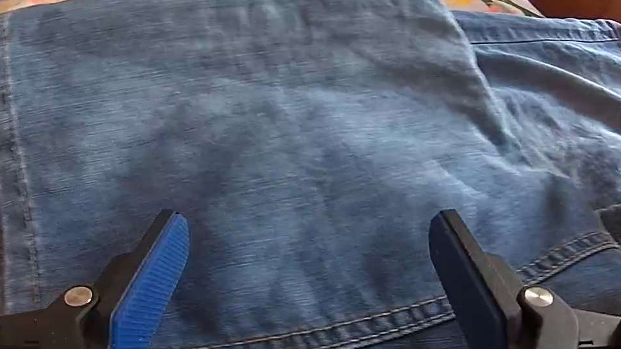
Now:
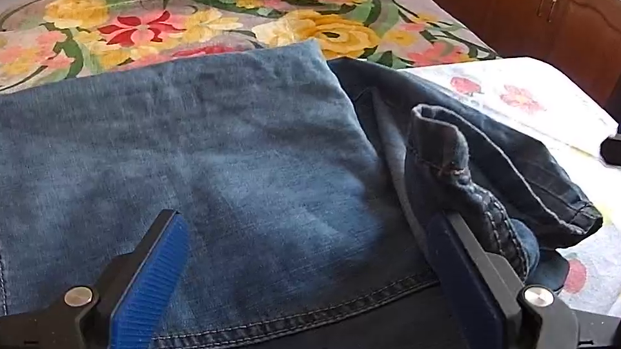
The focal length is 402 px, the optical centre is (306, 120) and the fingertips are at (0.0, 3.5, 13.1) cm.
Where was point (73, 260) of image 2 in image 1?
[134, 223]
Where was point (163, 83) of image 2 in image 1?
out of view
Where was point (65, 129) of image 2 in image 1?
[129, 48]
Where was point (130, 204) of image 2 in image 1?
[216, 147]
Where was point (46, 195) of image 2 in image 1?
[98, 134]
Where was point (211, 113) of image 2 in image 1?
[318, 40]
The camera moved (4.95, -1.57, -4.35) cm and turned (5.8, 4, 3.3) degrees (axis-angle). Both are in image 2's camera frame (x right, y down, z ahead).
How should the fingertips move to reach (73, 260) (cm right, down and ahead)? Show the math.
Same point in image 1: (134, 223)
Lens distortion: too large to triangulate
Depth by eye ≈ 17.3 cm
Right of the camera ≈ -12.1 cm
Down from the camera ≈ 7.3 cm
From the fingertips = (right, down, depth) − fingertips = (-12.1, 7.3, 17.3) − (0.0, 3.5, 13.1) = (-12.1, 3.8, 4.2) cm
Between the fingers? no
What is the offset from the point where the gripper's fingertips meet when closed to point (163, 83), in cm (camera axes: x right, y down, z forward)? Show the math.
Same point in image 1: out of view, so can't triangulate
Depth by eye ≈ 23.5 cm
Right of the camera ≈ -8.8 cm
Down from the camera ≈ -2.3 cm
From the fingertips = (right, down, depth) − fingertips = (-8.8, -2.3, 23.5) − (0.0, 3.5, 13.1) = (-8.8, -5.8, 10.4) cm
Between the fingers? no
